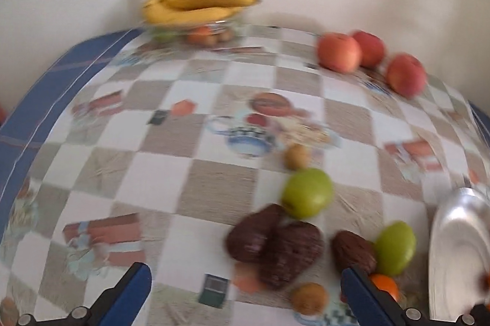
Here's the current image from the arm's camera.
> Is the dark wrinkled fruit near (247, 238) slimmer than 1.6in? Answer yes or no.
yes
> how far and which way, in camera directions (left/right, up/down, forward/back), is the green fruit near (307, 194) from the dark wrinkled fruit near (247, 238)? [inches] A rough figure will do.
right 2in; up 1in; forward 0in
